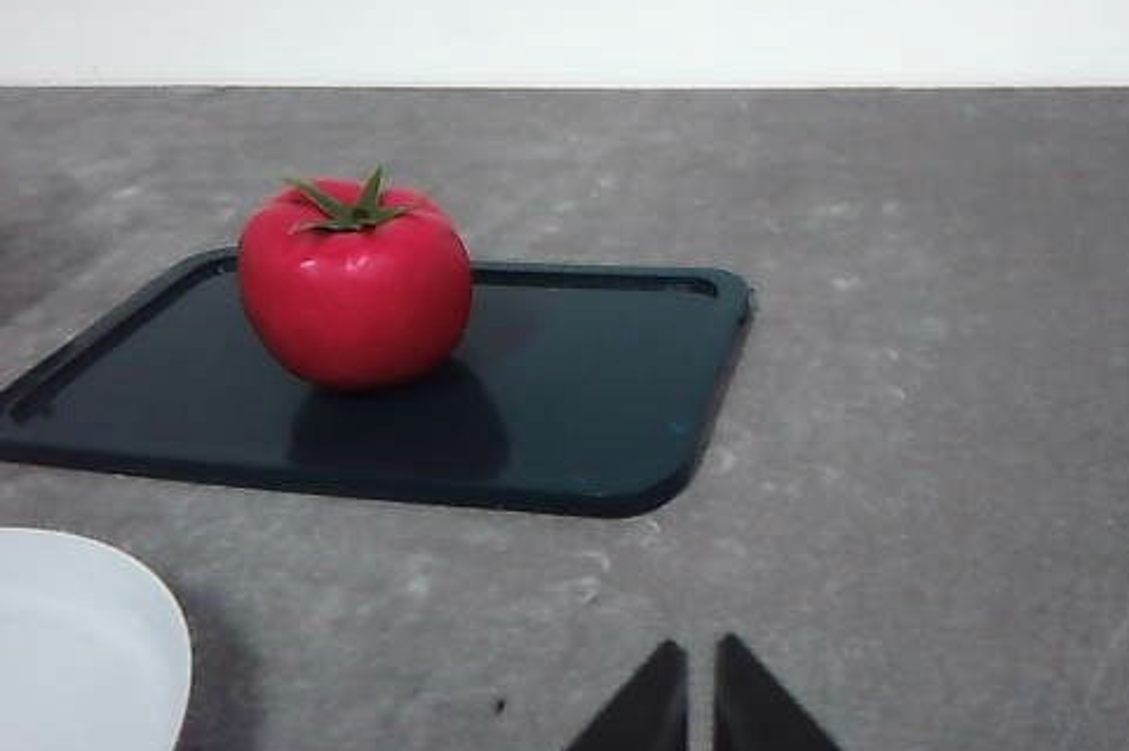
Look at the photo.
<question>Which is at less depth: the plate at pixel (x=57, y=634) or the dark tray?</question>
<answer>the plate</answer>
<question>Judging from the image, how far is the tomato at pixel (x=355, y=271) from the plate at pixel (x=57, y=634)?</question>
<answer>~14.2 cm</answer>
<question>What would you say the width of the tomato is?</question>
<answer>~7.9 cm</answer>
<question>From this vantage point, how far off is the tomato?</question>
<answer>~36.0 cm</answer>
